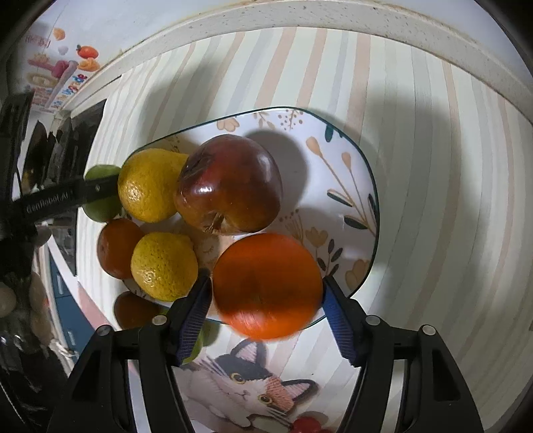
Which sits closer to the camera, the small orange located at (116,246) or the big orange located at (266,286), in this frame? The big orange sits closer.
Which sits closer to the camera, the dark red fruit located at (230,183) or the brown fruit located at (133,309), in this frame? The dark red fruit sits closer.
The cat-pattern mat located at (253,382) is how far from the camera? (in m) I'd say 0.169 m.
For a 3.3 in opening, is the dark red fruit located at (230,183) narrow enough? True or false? True.
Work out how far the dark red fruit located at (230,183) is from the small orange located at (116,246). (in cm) About 14.0 cm.
